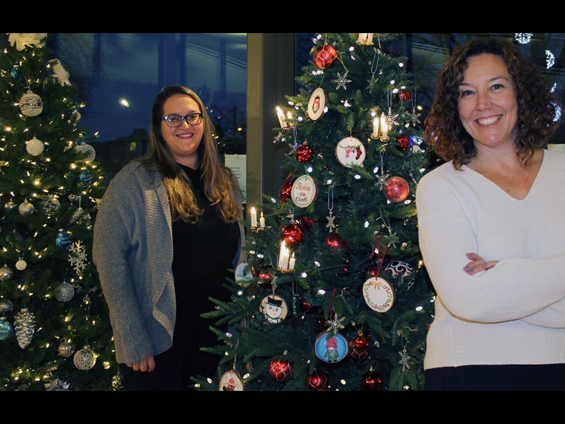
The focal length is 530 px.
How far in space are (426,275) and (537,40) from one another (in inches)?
67.6

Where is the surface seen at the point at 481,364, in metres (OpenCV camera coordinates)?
(0.56, 0.43, 1.49)

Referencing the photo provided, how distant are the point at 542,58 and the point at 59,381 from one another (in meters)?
3.40

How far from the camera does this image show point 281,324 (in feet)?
7.84

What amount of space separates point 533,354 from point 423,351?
0.79 meters

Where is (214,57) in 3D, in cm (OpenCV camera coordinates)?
(-48, -111, 379)

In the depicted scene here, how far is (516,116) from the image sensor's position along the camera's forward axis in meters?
1.67

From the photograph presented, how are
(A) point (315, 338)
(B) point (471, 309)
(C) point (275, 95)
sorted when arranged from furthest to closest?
(C) point (275, 95)
(A) point (315, 338)
(B) point (471, 309)

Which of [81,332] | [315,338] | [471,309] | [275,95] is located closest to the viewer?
[471,309]

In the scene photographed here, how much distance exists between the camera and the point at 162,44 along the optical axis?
384cm

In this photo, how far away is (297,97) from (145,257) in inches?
40.2

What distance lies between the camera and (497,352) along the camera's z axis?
149 centimetres

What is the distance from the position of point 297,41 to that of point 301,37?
3cm

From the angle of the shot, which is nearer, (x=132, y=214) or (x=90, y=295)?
(x=132, y=214)

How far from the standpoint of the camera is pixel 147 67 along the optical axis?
3875 mm

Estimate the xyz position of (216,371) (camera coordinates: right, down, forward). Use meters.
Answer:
(-0.32, 0.78, 2.56)

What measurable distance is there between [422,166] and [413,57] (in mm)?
1326

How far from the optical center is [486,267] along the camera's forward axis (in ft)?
4.89

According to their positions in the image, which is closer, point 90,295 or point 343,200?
point 343,200

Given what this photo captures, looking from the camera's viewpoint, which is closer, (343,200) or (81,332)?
(343,200)

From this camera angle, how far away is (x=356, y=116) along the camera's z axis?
2318 mm

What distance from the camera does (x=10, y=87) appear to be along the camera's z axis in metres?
3.15

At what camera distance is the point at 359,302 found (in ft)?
7.44
